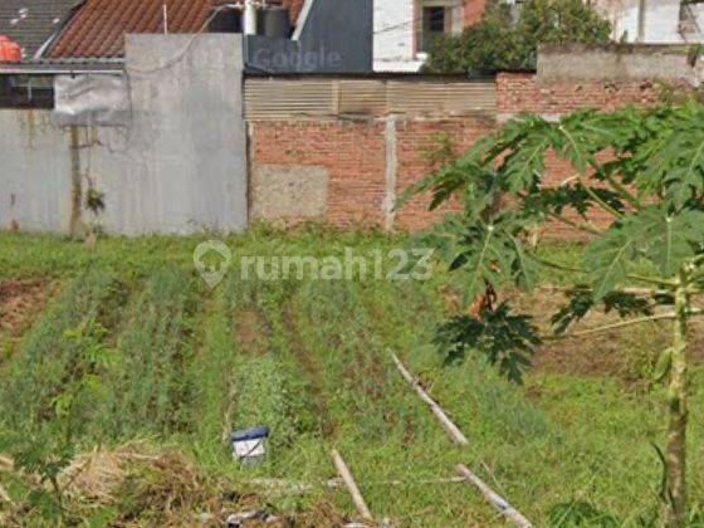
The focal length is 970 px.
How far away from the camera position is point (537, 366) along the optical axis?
357 inches

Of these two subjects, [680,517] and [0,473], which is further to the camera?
[0,473]

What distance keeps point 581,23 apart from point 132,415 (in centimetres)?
1948

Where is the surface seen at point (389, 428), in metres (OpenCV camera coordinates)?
(0.27, 1.22, 7.22)

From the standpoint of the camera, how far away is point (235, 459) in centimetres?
597

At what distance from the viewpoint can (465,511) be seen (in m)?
5.25

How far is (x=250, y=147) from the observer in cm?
1387

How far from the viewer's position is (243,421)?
704cm

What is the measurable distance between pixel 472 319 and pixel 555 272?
799 centimetres

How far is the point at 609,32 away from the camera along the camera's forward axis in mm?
23468

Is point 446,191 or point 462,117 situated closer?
point 446,191

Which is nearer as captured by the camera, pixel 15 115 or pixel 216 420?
pixel 216 420

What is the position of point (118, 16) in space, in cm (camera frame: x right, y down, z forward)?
(-446, -473, 1843)

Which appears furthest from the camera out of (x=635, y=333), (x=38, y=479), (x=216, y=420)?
(x=635, y=333)

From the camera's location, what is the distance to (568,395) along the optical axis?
817 cm

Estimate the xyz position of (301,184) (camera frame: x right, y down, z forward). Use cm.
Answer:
(-73, -115, 1394)

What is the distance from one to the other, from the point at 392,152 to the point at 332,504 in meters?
9.33

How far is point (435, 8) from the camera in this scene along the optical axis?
30928 millimetres

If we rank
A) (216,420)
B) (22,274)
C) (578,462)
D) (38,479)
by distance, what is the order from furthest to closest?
1. (22,274)
2. (216,420)
3. (578,462)
4. (38,479)

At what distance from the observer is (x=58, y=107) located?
45.7 ft

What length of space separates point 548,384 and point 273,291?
4.10m

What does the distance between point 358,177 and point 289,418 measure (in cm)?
709

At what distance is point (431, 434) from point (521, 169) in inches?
150
